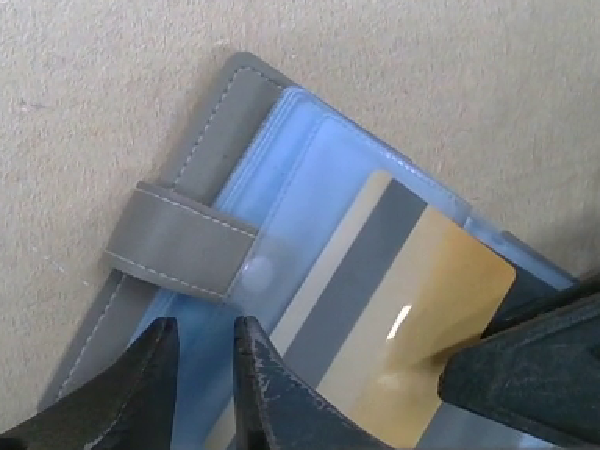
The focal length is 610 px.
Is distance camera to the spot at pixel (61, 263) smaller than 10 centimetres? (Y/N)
N
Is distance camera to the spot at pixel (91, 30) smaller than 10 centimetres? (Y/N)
N
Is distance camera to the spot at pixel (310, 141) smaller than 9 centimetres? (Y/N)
N
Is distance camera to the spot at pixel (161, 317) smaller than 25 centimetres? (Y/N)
Y
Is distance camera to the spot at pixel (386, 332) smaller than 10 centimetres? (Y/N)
N
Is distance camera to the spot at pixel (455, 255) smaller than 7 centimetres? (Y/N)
N
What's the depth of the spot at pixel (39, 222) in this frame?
14 centimetres from the camera.
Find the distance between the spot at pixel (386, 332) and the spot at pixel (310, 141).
Roughly 5 centimetres in a straight line.
